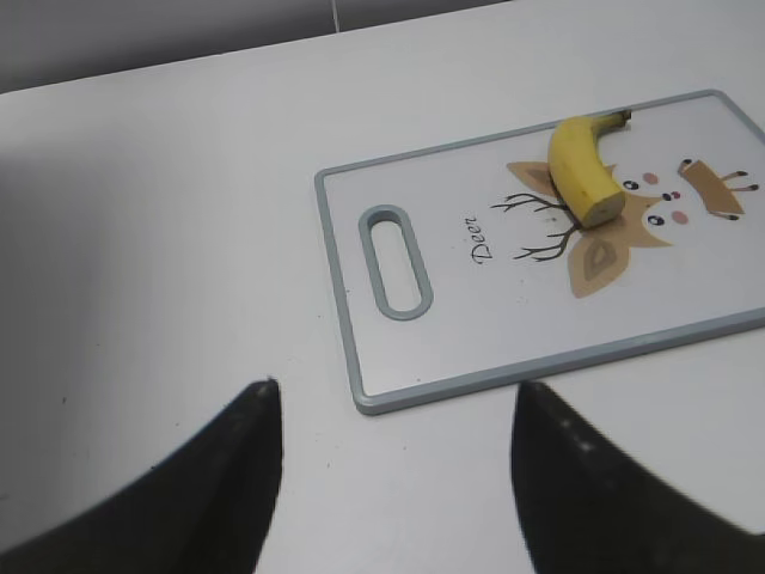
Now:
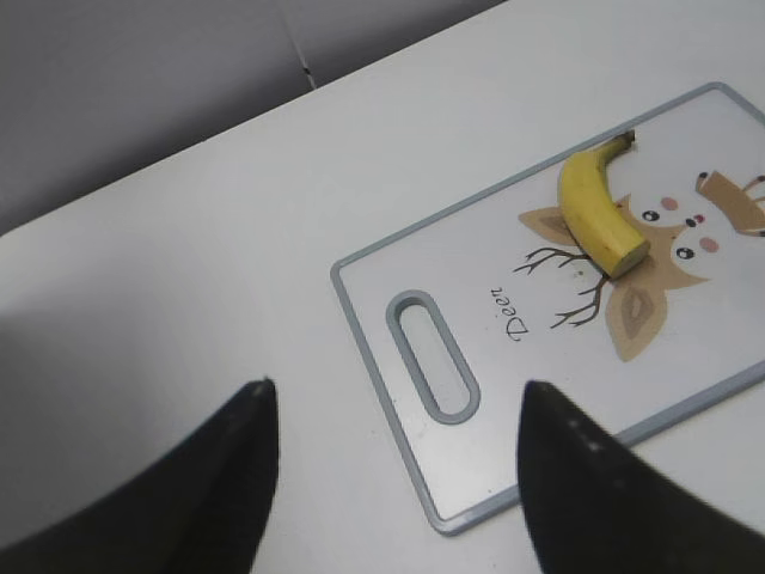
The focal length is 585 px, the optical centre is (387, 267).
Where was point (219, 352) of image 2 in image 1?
[187, 222]
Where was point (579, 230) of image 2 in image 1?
[561, 176]
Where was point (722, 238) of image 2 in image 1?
[693, 214]
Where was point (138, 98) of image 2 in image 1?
out of view
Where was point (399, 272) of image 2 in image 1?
[382, 188]
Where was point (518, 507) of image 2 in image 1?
[444, 403]
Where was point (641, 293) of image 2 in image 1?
[606, 245]
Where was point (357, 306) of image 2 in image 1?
[333, 208]
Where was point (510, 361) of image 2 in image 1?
[469, 279]
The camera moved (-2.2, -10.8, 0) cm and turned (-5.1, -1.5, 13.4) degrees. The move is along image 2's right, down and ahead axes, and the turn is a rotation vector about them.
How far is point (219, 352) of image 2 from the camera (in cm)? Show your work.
Same point in image 1: (187, 222)
Lens distortion: small
Without the rotation = (187, 222) rotated by (5.1, 1.5, -13.4) degrees = (191, 216)
Parallax in y = 216 − 352 = -136 px
Pixels from centre = 216 − 267 = -51 px
Depth = (focal length × move down − pixels from centre × move ahead) ÷ parallax = (585 × (-10.8) − (-51) × 0) ÷ (-136) = (-6318 − 0) ÷ (-136) = -6318 ÷ (-136) = 46.5 cm
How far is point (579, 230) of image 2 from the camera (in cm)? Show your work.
Same point in image 1: (561, 176)
Lens distortion: small
Without the rotation = (561, 176) rotated by (5.1, 1.5, -13.4) degrees = (549, 80)
Parallax in y = 80 − 230 = -150 px
Pixels from centre = 80 − 267 = -187 px
Depth = (focal length × move down − pixels from centre × move ahead) ÷ parallax = (585 × (-10.8) − (-187) × 0) ÷ (-150) = (-6318 − 0) ÷ (-150) = -6318 ÷ (-150) = 42.1 cm
